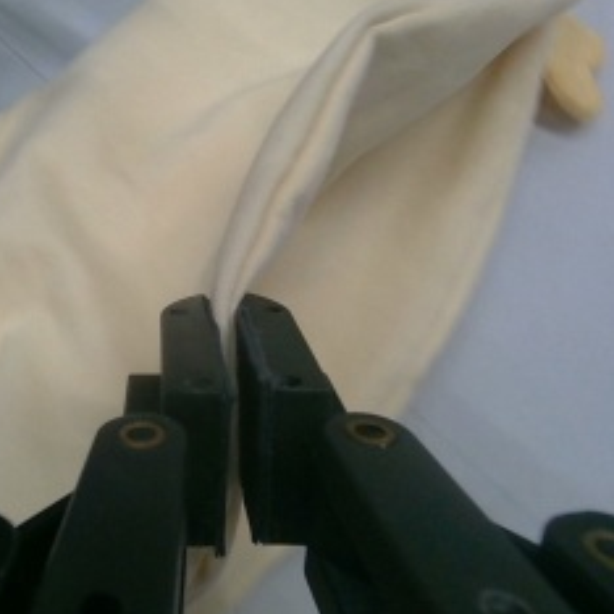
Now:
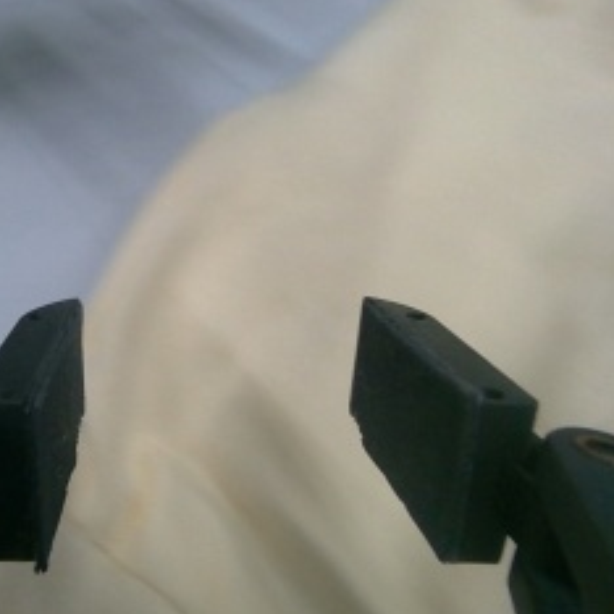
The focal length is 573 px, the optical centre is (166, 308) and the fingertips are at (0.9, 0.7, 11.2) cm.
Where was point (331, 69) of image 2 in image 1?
[100, 48]
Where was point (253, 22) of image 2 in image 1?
[54, 10]
